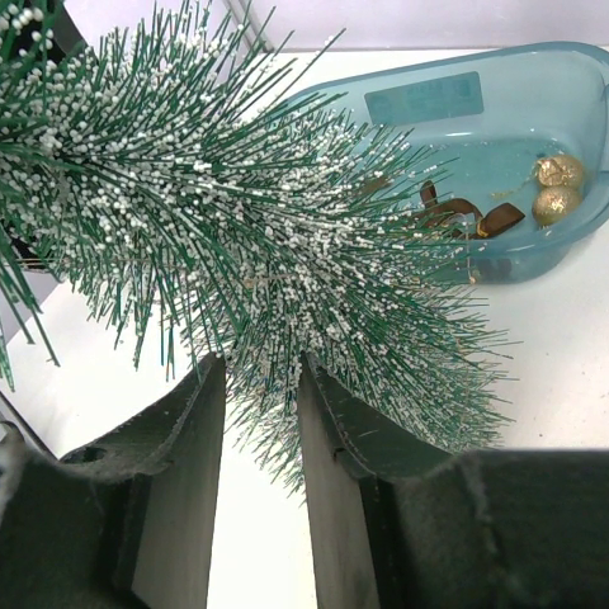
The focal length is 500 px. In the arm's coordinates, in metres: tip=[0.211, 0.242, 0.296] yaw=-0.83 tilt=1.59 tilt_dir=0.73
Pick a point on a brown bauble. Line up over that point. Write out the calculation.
Brown bauble: pixel (555, 202)
Spot straight below the gripper: (258, 364)
Error right in the image: about 0.163 m
Error up in the image: about 0.260 m
Image right, in the arm's axes = (cos(yaw), sin(yaw)) = (cos(-0.83), sin(-0.83)) = (0.675, -0.738)
Image up, in the arm's axes = (-sin(yaw), cos(yaw)) = (0.738, 0.675)
Move = error right * image right + error up * image up = 0.163 * (0.675, -0.738) + 0.260 * (0.738, 0.675) = (0.302, 0.055) m
Target = tip + move = (0.211, 0.242) + (0.302, 0.055) = (0.513, 0.297) m
Length of the move = sqrt(0.302^2 + 0.055^2) = 0.307 m
Already lined up (within 0.02 m)? 0.307 >= 0.02, so no
